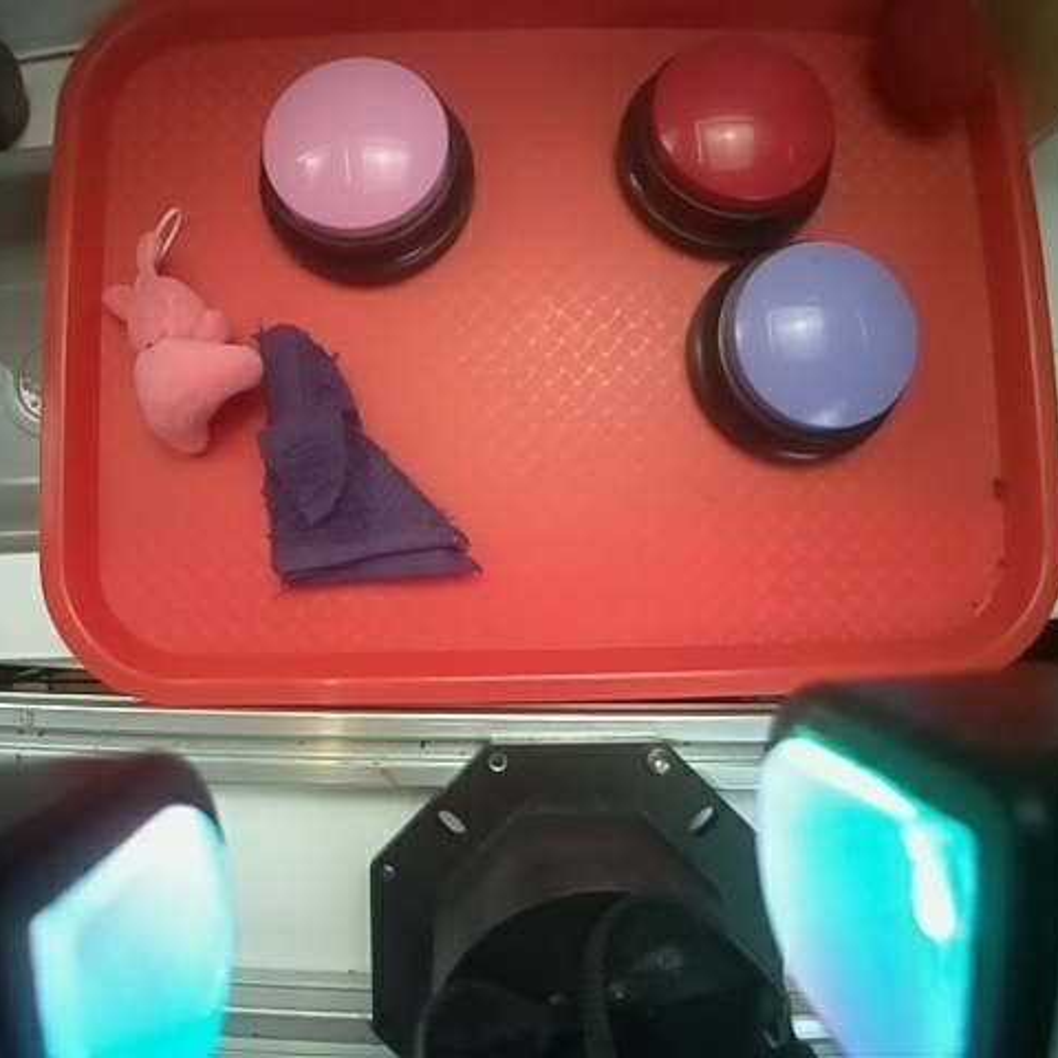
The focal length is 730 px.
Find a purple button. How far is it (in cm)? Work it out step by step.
Position in the image: (358, 131)
Opposite edges: (263, 147), (448, 147)
Span in pixels = 448 − 263 = 185 px
Real span ≈ 7.1 cm
Distance from the camera = focal length × real span ÷ span in pixels = 730 × 7.1 ÷ 185 = 28.0 cm
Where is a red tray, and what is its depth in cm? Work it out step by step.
Position in the image: (662, 563)
Opposite edges: (47, 353), (1048, 353)
Span in pixels = 1048 − 47 = 1001 px
Real span ≈ 40.8 cm
Distance from the camera = focal length × real span ÷ span in pixels = 730 × 40.8 ÷ 1001 = 29.8 cm
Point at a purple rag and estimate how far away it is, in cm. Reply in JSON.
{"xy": [349, 519], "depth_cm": 27.7}
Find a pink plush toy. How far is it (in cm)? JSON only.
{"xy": [192, 369], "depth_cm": 25.5}
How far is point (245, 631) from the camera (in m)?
0.289
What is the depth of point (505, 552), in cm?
29.0
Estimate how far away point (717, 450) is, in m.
0.293
